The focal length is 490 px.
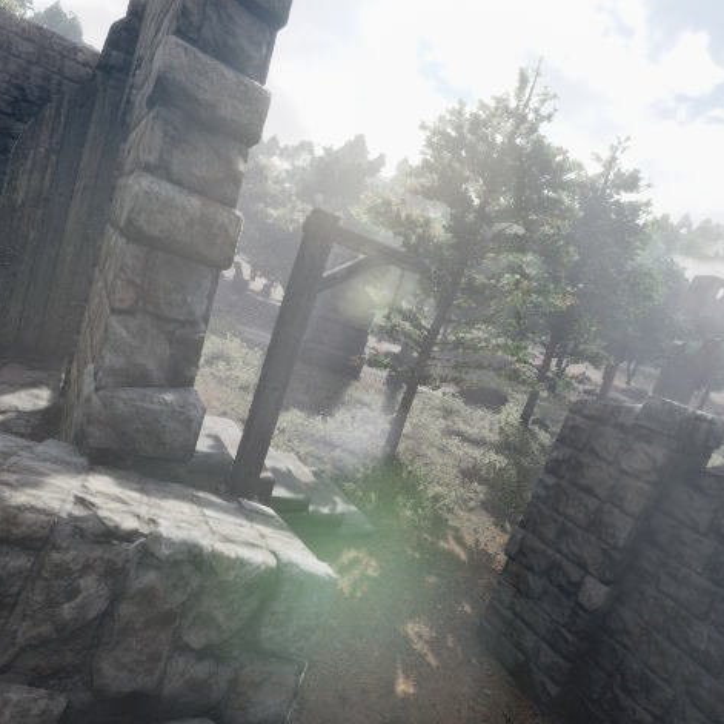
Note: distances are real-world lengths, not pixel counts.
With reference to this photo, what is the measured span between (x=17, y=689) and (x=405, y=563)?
6771mm

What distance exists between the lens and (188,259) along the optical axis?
3609mm

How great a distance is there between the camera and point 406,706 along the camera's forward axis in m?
5.52

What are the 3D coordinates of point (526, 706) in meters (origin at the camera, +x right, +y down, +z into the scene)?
(2.06, 4.30, 6.18)

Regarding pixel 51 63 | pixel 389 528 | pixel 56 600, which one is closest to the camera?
pixel 56 600

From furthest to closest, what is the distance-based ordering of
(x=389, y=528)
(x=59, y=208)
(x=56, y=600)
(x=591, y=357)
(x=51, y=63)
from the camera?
(x=591, y=357)
(x=51, y=63)
(x=389, y=528)
(x=59, y=208)
(x=56, y=600)

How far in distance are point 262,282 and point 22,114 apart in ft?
123

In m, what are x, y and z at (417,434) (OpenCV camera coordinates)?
(1.77, 2.29, 15.63)

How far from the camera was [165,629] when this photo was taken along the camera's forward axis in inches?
89.4

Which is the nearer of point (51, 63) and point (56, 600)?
point (56, 600)

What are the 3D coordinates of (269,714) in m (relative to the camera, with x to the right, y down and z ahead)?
(-0.45, 1.74, 2.46)

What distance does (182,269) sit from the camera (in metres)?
3.65

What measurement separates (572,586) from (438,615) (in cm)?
212

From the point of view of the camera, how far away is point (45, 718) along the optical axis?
2056 millimetres

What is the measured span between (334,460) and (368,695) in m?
6.05

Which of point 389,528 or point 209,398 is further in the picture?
point 209,398

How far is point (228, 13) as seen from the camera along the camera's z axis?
354 cm

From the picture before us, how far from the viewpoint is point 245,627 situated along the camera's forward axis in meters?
2.42

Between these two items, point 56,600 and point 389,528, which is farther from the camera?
point 389,528

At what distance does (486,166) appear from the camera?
36.6 ft

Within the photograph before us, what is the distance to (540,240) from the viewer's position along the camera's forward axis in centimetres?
1174

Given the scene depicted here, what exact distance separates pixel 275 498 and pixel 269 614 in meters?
5.15

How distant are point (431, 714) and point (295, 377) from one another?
12.7 m
